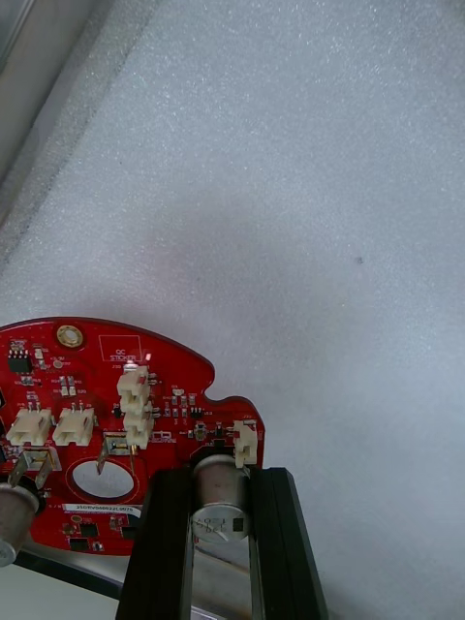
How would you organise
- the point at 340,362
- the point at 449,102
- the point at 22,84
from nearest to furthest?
the point at 22,84 < the point at 449,102 < the point at 340,362

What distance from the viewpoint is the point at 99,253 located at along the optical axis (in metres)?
0.126

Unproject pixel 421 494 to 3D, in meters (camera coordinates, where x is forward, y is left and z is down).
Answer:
(0.186, -0.098, 0.096)

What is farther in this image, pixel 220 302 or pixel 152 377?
pixel 220 302

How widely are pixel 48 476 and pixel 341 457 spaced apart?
12.3 centimetres

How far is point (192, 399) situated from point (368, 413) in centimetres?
9.5

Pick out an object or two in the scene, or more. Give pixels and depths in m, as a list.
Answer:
- silver can-shaped component (220, 517): 0.090 m

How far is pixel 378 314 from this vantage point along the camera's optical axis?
143 mm

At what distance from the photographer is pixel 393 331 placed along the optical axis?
0.147 metres

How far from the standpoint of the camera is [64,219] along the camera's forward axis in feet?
0.398

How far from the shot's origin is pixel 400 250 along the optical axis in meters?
0.133

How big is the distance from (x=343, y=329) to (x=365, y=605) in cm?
18.6

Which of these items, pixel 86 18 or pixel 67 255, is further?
pixel 67 255

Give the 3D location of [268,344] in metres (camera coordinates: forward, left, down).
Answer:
(0.145, -0.017, 0.017)

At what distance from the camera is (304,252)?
0.131 metres

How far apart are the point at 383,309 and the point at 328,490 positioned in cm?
9.6

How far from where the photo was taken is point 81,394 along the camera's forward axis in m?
0.101

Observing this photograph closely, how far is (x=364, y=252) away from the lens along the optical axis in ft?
0.435
